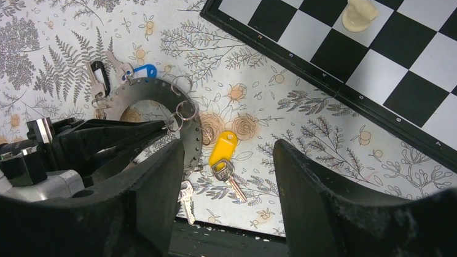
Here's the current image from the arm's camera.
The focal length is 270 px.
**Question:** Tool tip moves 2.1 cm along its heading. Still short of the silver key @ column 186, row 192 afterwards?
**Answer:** Yes

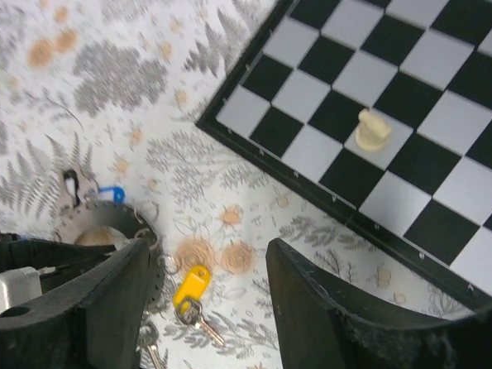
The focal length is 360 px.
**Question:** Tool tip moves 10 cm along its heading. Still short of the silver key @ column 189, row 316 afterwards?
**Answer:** No

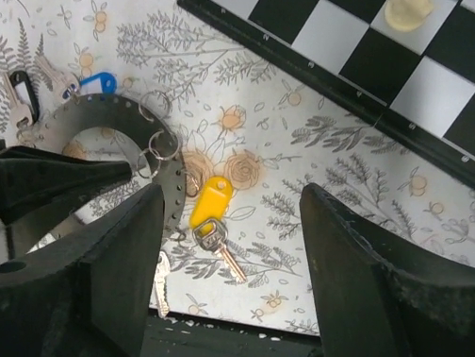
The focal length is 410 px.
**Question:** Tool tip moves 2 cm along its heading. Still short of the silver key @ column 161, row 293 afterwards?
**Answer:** Yes

